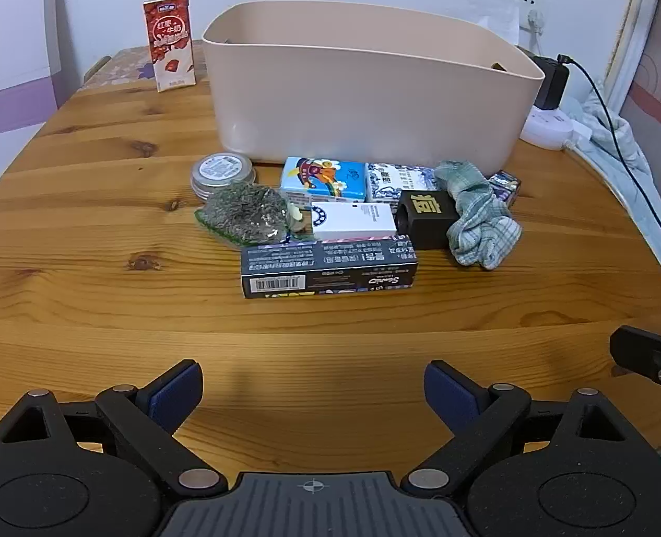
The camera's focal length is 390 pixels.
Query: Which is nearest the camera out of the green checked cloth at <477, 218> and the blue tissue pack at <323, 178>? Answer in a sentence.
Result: Looking at the green checked cloth at <477, 218> and the blue tissue pack at <323, 178>, the camera sits closer to the green checked cloth.
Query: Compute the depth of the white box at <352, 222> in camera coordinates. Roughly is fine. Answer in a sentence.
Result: The distance between the camera and the white box at <352, 222> comes out to 27 centimetres.
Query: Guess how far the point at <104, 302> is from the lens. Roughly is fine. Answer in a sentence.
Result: The depth at the point at <104, 302> is 23 centimetres.
